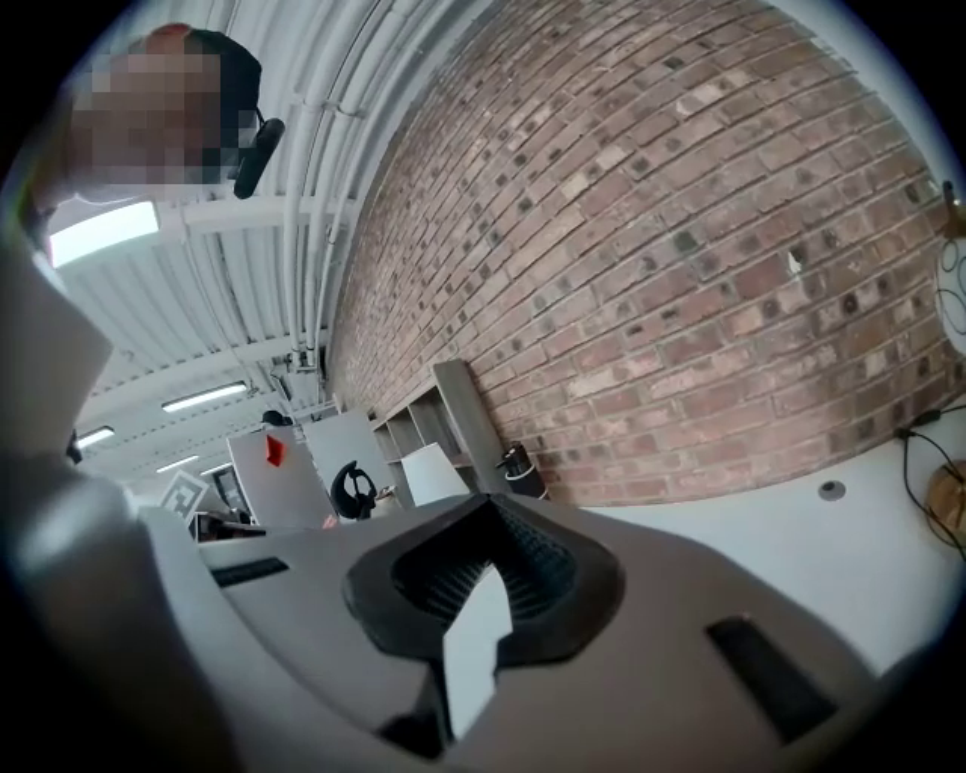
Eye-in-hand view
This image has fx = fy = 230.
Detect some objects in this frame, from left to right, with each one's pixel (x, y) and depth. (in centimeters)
white panel: [337, 441]; 146.1 cm
grey wooden shelf: [450, 414]; 68.3 cm
black cylindrical container: [522, 477]; 58.7 cm

